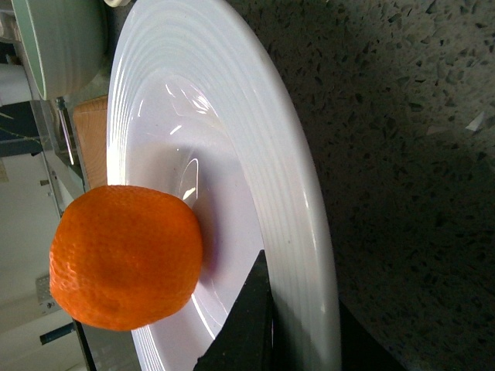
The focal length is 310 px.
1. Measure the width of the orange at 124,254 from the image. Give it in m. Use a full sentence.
In reality, the orange at 124,254 is 0.065 meters wide.
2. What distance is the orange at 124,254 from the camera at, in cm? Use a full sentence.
From the lens, the orange at 124,254 is about 13.1 centimeters away.
